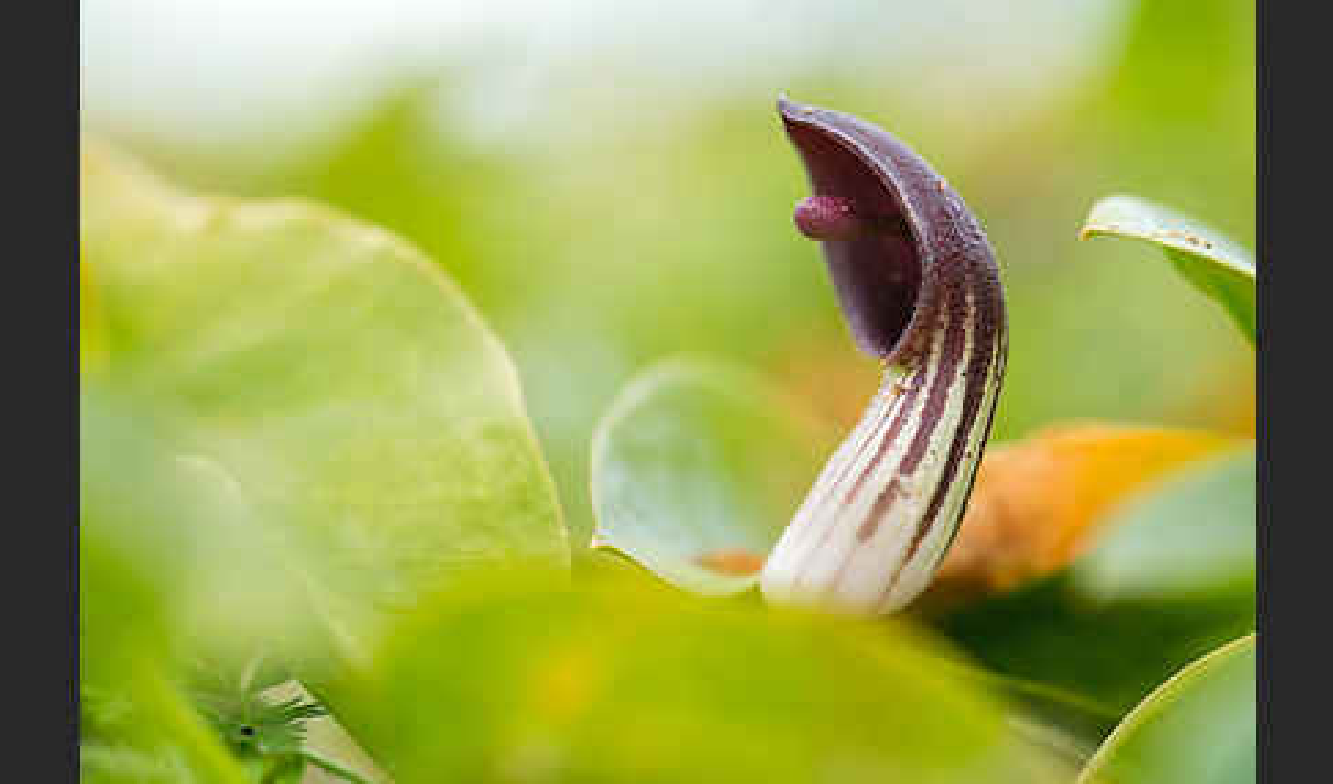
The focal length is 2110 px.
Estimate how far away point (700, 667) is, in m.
0.12
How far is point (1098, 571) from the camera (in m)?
0.18
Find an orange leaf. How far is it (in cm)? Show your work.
Pixel: (1054, 500)
Edges: (931, 588), (1232, 437)
Size in the image = √((1232 - 931)² + (588 - 437)²) = 337 px
Actual size ≈ 3.1 cm
Depth = focal length × actual size / size in the image = 2110 × 3.1 / 337 = 19.4 cm
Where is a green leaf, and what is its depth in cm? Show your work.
Pixel: (316, 385)
Edges: (86, 182), (563, 566)
Size in the image = √((563 - 86)² + (566 - 182)²) = 612 px
Actual size ≈ 4.7 cm
Depth = focal length × actual size / size in the image = 2110 × 4.7 / 612 = 16.2 cm
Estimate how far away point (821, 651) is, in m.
0.12
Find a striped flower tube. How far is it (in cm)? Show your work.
Pixel: (920, 352)
Edges: (887, 609), (898, 143)
Size in the image = √((898 - 887)² + (609 - 143)²) = 466 px
Actual size ≈ 3.4 cm
Depth = focal length × actual size / size in the image = 2110 × 3.4 / 466 = 15.4 cm
